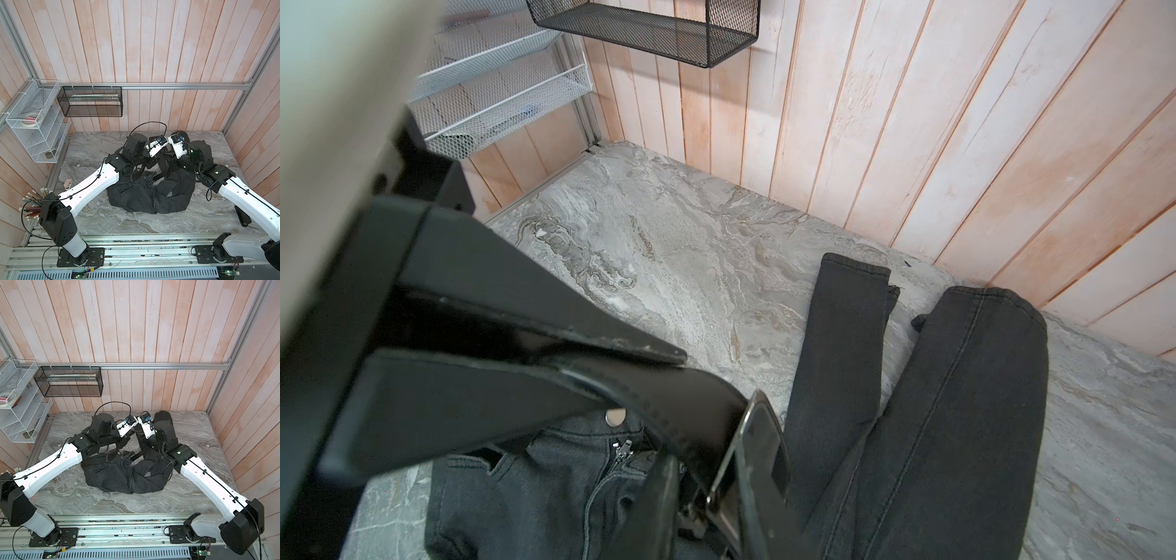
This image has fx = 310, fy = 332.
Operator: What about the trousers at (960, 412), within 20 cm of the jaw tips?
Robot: no
